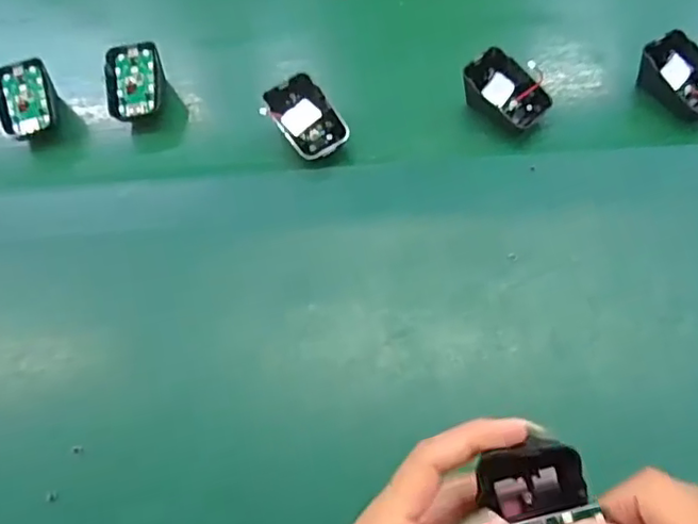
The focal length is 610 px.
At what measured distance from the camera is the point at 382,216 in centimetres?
44.6

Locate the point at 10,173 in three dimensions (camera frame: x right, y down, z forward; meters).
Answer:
(-0.279, -0.076, 0.537)

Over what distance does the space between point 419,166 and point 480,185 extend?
51mm

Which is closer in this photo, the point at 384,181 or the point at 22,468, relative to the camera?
the point at 22,468

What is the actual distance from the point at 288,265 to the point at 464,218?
5.06 inches

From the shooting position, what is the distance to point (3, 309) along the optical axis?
457mm

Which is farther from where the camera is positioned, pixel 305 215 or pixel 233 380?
pixel 305 215

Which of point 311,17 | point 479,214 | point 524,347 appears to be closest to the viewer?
point 524,347

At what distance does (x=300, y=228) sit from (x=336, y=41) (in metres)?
0.421

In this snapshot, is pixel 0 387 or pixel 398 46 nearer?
pixel 0 387

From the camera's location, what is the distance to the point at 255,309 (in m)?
0.431

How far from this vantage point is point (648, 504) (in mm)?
239

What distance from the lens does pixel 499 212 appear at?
1.395 feet

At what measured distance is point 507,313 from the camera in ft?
1.286

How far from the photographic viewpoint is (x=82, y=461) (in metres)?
0.401

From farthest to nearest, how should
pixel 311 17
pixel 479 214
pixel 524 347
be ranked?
pixel 311 17 > pixel 479 214 > pixel 524 347

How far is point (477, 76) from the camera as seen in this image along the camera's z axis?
46.3 cm

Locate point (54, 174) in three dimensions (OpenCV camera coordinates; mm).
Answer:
(-242, -75, 533)

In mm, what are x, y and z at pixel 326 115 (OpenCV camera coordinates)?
(-17, -118, 485)

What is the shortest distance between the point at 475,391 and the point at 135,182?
1.043 feet

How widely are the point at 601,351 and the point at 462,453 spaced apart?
0.161 m

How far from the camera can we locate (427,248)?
1.389ft
